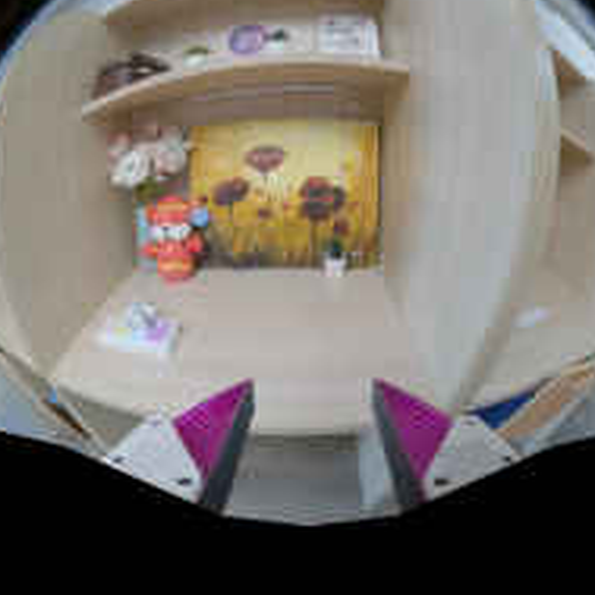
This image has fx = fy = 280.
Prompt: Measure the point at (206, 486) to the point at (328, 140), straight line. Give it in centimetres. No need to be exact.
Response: 71 cm.

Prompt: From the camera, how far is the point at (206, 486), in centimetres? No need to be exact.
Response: 7 cm.

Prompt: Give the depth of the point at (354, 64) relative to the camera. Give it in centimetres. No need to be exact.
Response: 35 cm.

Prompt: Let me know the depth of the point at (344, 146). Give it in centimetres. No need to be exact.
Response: 61 cm.

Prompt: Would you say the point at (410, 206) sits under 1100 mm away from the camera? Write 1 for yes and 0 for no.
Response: 1

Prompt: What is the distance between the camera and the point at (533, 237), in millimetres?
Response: 191 mm.

